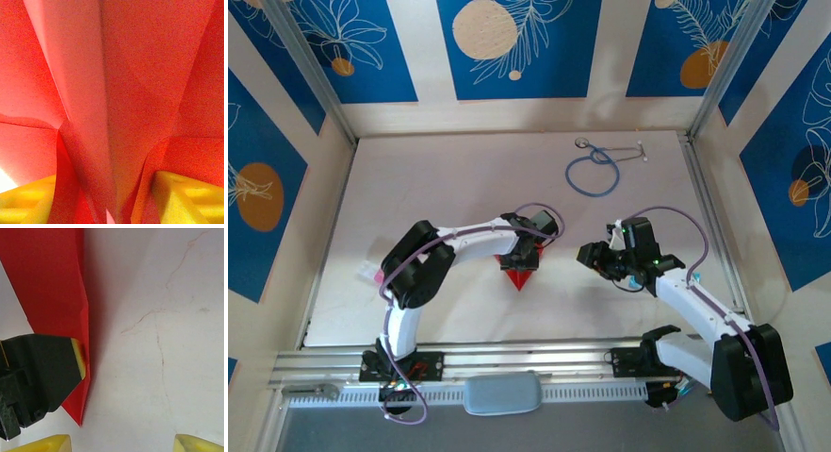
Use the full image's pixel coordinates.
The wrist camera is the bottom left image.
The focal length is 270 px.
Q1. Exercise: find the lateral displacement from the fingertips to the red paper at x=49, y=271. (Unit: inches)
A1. left by 2.6 inches

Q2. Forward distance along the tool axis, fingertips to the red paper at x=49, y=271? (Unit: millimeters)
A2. 181 millimeters

